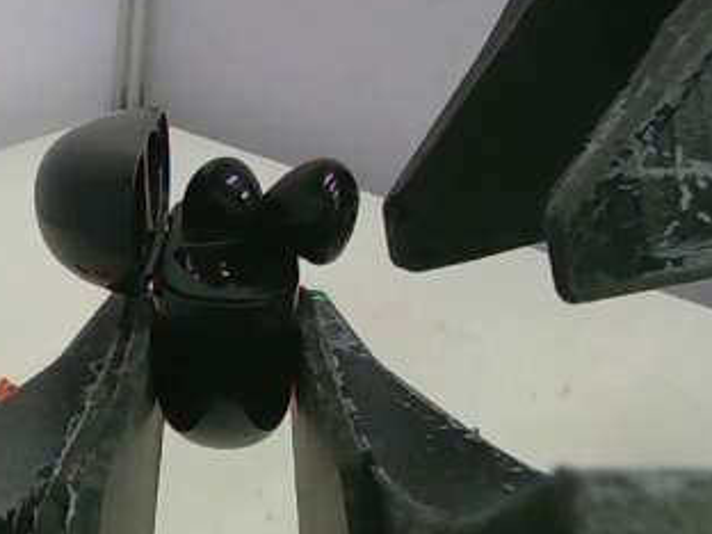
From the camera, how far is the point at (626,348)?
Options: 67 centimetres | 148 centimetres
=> 67 centimetres
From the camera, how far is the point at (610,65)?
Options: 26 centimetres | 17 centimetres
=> 17 centimetres
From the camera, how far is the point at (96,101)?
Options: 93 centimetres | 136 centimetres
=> 93 centimetres
